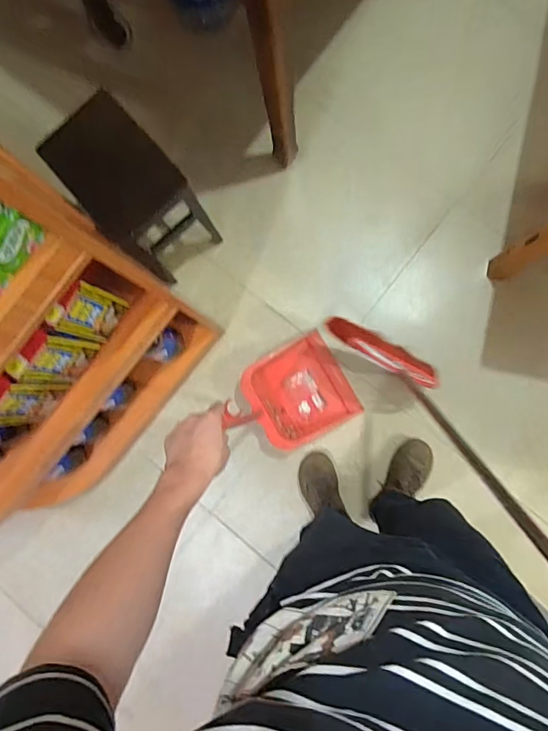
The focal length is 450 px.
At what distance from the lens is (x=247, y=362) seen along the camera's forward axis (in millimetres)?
1452

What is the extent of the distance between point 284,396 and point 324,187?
678 millimetres

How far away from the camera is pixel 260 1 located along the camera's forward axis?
0.821 m

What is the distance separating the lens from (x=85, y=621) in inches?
15.84

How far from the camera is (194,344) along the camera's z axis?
133.3 cm

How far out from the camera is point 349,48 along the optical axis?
1491mm

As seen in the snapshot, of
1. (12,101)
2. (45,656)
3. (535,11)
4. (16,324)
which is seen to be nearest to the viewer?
(45,656)

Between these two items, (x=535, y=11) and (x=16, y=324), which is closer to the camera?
(x=16, y=324)

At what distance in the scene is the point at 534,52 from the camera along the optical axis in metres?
1.463

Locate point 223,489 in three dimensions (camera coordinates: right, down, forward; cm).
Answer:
(-15.7, 38.3, 141.7)

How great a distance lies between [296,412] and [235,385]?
217mm

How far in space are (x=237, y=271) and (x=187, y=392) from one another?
41.0cm

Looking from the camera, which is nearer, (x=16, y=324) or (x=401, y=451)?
(x=16, y=324)

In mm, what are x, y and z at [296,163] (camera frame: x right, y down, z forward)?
(73, -654, 1454)

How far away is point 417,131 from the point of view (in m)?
1.494

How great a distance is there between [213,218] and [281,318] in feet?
1.266

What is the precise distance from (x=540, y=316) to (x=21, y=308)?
1304mm

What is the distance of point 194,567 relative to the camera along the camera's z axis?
1.400 meters

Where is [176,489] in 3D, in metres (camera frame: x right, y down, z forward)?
(-0.109, 0.138, 0.510)

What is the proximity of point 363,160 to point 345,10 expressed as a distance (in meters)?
0.497

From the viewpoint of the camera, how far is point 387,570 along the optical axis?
0.460 metres

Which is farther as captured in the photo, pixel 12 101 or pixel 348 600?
pixel 12 101

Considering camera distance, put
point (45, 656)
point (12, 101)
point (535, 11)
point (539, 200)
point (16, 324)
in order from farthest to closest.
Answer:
point (12, 101) > point (535, 11) > point (539, 200) > point (16, 324) > point (45, 656)
